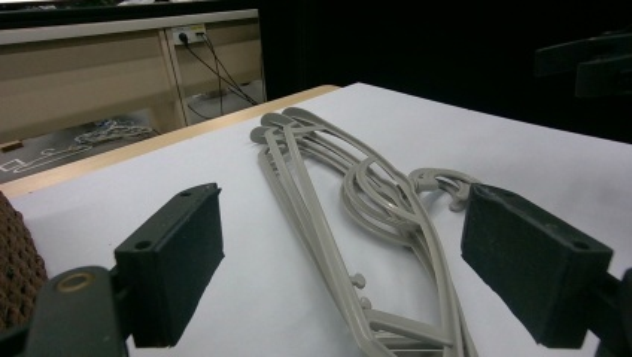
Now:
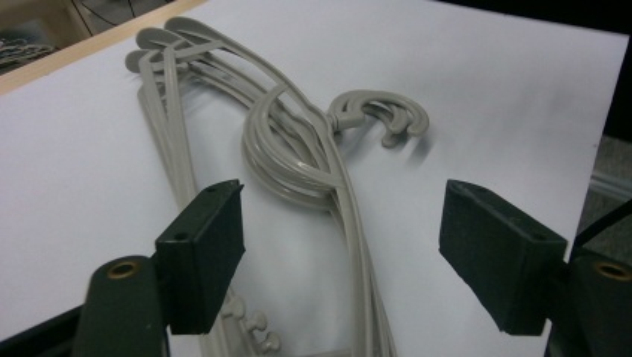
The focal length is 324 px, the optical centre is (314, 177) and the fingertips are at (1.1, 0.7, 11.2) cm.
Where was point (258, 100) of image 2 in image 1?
[353, 166]
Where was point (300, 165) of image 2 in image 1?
[390, 206]
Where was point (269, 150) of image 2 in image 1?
[363, 196]
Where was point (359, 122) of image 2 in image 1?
[434, 187]
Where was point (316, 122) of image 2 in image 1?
[401, 183]
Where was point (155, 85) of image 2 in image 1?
[278, 149]
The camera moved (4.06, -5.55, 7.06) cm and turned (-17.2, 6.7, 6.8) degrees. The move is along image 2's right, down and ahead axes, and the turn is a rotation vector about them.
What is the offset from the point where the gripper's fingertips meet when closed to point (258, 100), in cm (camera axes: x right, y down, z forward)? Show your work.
In image 1: (353, 166)
Lens distortion: small
Corrected for the turn = (353, 166) rotated by (17.2, -6.7, -6.8) degrees = (308, 62)
Shift in x = 308 - 258 = 50 px
Pixels from centre = 308 - 314 = -6 px
Depth = (focal length * move right - pixels from centre * move ahead) / shift = (324 * 4.06 - (-6) * 7.06) / 50 = (1315.44 - (-42.36)) / 50 = 1357.8 / 50 = 27.2 cm
Right of the camera = (x - centre x) * depth / focal length = (258 - 314) * 27.2 / 324 = -4.7 cm
Down from the camera = (y - centre y) * depth / focal length = (100 - 177) * 27.2 / 324 = -6.5 cm
Offset = (right, down, depth) - fingertips = (-4.7, -6.5, 27.2) - (1.1, 0.7, 11.2) = (-5.8, -7.2, 16.0) cm
Between the fingers? no
